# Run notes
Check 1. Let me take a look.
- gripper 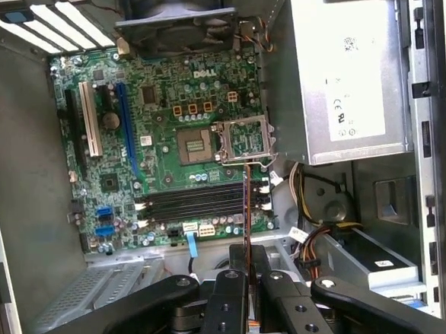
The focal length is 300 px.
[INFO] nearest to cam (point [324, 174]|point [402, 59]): point [402, 59]
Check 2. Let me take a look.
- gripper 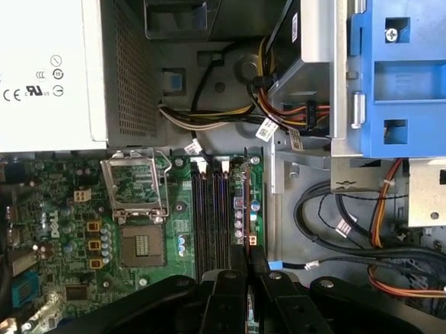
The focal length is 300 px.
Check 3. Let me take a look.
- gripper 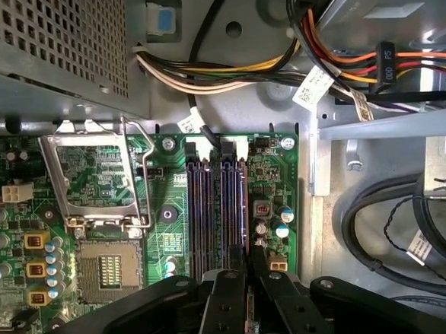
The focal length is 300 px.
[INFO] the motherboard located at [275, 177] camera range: 18.3 cm
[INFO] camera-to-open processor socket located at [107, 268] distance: 18.8 cm
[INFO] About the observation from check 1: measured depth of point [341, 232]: 33.8 cm
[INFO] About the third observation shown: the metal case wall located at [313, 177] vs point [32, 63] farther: the metal case wall located at [313, 177]
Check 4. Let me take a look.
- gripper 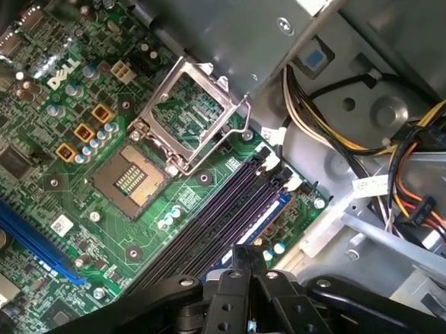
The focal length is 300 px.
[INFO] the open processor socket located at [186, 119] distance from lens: 21.2 cm
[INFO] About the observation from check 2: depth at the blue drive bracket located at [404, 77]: 13.4 cm
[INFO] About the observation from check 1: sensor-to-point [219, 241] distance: 38.9 cm
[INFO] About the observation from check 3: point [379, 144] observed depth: 19.3 cm
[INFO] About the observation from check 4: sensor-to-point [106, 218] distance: 21.4 cm
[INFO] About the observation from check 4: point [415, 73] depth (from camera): 21.1 cm
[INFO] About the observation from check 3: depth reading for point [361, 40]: 15.3 cm
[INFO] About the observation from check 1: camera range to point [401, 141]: 22.8 cm
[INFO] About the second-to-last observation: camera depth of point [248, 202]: 17.8 cm
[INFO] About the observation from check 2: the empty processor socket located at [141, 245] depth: 29.0 cm
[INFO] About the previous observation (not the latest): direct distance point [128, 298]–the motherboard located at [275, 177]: 11.2 cm
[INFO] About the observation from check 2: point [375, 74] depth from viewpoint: 13.3 cm
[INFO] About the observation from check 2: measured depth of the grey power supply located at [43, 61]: 13.9 cm
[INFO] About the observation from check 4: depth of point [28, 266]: 21.3 cm
